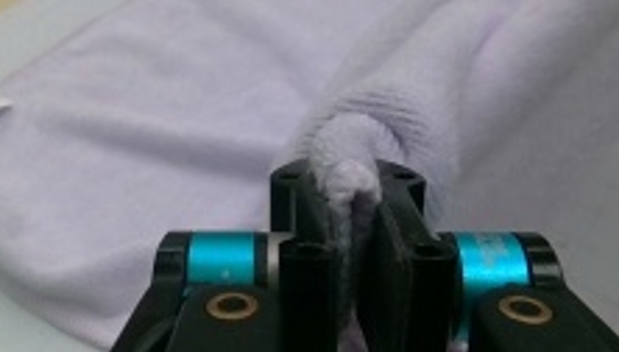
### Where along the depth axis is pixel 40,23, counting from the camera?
14.7 inches

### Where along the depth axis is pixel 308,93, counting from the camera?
12.9 inches

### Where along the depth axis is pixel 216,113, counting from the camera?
12.6 inches

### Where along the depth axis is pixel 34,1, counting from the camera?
15.4 inches

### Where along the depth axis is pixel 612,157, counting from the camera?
11.8 inches

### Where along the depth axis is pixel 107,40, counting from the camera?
14.1 inches

